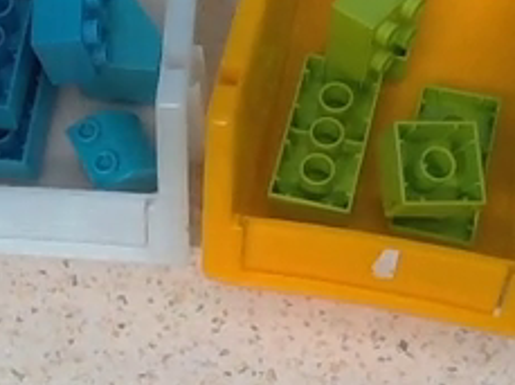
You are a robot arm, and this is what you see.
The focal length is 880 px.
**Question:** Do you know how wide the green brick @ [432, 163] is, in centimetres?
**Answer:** around 3.7 cm

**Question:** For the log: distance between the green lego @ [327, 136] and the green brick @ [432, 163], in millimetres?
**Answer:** around 46 mm

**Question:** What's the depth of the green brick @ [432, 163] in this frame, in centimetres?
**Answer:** around 32.4 cm

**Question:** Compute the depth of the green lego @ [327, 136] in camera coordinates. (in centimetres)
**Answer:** around 35.2 cm

